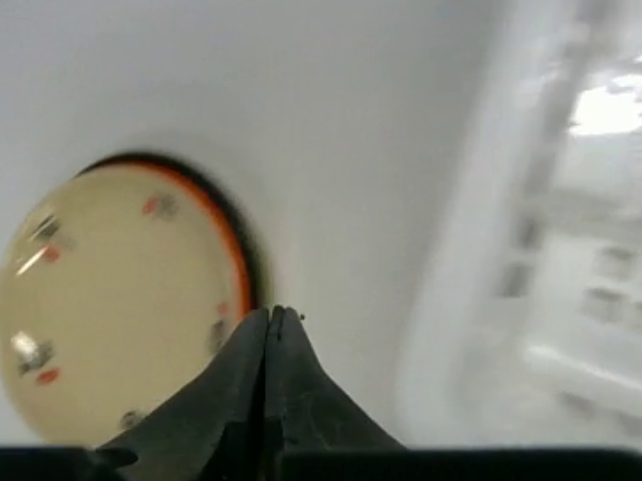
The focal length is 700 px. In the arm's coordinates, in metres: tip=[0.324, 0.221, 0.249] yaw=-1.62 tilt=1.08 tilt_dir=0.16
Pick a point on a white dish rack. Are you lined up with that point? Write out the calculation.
White dish rack: pixel (641, 285)
Where the gripper would land, going straight down: (443, 340)
Gap right in the image ≈ 0.091 m
Gap up in the image ≈ 0.023 m
Image right, in the arm's axes = (cos(yaw), sin(yaw)) = (cos(-1.62), sin(-1.62)) = (-0.049, -0.999)
Image up, in the arm's axes = (-sin(yaw), cos(yaw)) = (0.999, -0.049)
Move = gap right × image right + gap up × image up = 0.091 × (-0.049, -0.999) + 0.023 × (0.999, -0.049) = (0.019, -0.092) m
Target = tip + move = (0.324, 0.221) + (0.019, -0.092) = (0.343, 0.129) m
Length of the move = √(0.019² + (-0.092)²) = 0.094 m
Lined up (within 0.02 m)? 0.094 ≥ 0.02, so no
